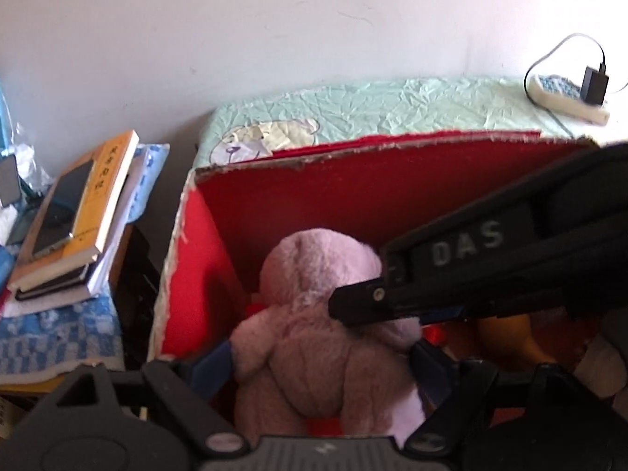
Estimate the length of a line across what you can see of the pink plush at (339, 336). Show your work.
Physical span ~ 7.6 cm
Edges: (230, 341), (420, 334)
Span in pixels = sqrt((420 - 230)**2 + (341 - 334)**2) = 190 px
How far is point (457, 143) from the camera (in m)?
0.200
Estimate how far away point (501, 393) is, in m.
0.082
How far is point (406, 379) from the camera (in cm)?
12.3
